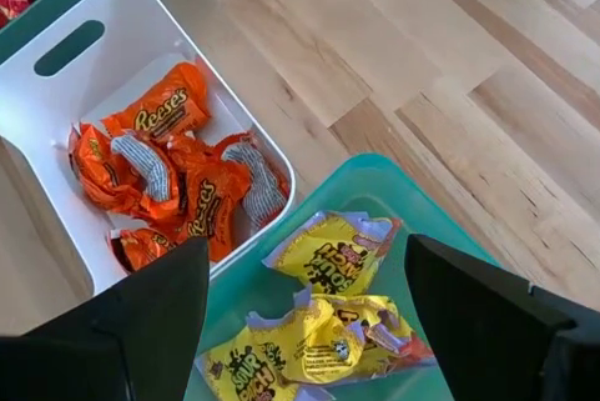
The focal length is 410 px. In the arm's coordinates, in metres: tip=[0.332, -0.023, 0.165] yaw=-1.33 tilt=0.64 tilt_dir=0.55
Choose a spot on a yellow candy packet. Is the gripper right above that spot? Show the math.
Yellow candy packet: at (332, 255)
Going straight down, the gripper lands at: (345, 270)
Error right in the picture ≈ -0.007 m
Error up in the picture ≈ 0.008 m
Picture right, in the arm's axes = (cos(yaw), sin(yaw)) = (cos(-1.33), sin(-1.33)) = (0.238, -0.971)
Picture up, in the arm's axes = (-sin(yaw), cos(yaw)) = (0.971, 0.238)
Move = error right · picture right + error up · picture up = -0.007 · (0.238, -0.971) + 0.008 · (0.971, 0.238) = (0.006, 0.009) m
Target = tip + move = (0.332, -0.023) + (0.006, 0.009) = (0.338, -0.014) m
Distance to move = √(0.006² + 0.009²) = 0.011 m
Lined up (within 0.02 m)? 0.011 < 0.02, so yes
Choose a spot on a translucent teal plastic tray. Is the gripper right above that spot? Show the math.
Translucent teal plastic tray: at (371, 188)
Going straight down, the gripper lands at: (345, 270)
Error right in the picture ≈ 0.018 m
Error up in the picture ≈ 0.052 m
Picture right, in the arm's axes = (cos(yaw), sin(yaw)) = (cos(-1.33), sin(-1.33)) = (0.238, -0.971)
Picture up, in the arm's axes = (-sin(yaw), cos(yaw)) = (0.971, 0.238)
Move = error right · picture right + error up · picture up = 0.018 · (0.238, -0.971) + 0.052 · (0.971, 0.238) = (0.055, -0.005) m
Target = tip + move = (0.332, -0.023) + (0.055, -0.005) = (0.387, -0.028) m
Distance to move = √(0.055² + (-0.005)²) = 0.055 m
Lined up (within 0.02 m)? 0.055 ≥ 0.02, so no
